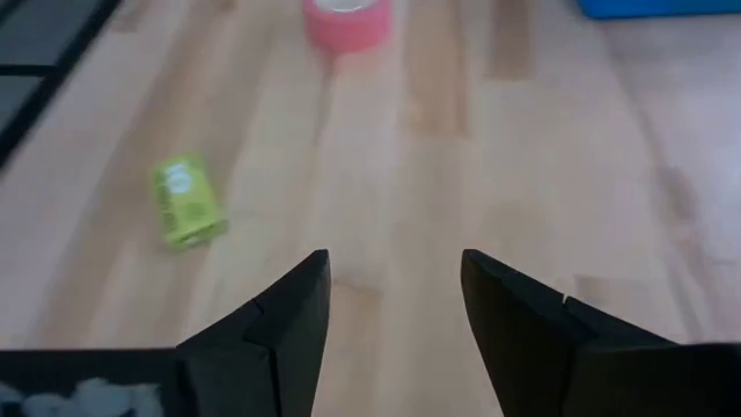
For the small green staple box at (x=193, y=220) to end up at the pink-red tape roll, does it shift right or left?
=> right
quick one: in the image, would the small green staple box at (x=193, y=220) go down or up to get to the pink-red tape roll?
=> up
